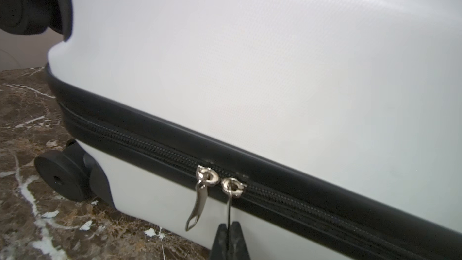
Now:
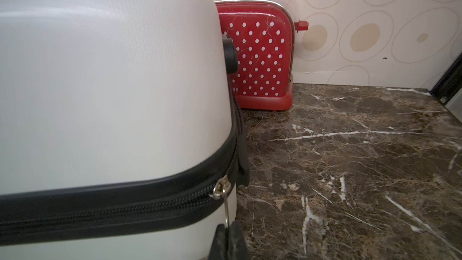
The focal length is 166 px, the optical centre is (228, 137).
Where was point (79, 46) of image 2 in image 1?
out of view
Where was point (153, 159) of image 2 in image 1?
out of view
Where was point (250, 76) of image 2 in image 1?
hidden
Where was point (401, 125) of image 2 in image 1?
out of view
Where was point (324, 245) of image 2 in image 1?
out of view
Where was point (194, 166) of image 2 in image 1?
out of view
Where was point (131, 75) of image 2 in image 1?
out of view
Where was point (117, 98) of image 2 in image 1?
out of view
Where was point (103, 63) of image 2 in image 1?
out of view
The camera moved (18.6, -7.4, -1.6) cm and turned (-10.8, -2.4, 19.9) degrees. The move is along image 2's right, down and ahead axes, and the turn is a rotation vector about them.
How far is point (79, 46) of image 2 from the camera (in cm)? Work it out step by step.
Match in image 1: out of view, so can't triangulate
Estimated depth ≈ 6.6 cm
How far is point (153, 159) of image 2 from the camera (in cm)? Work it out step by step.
Match in image 1: out of view, so can't triangulate
Estimated depth ≈ 8.6 cm
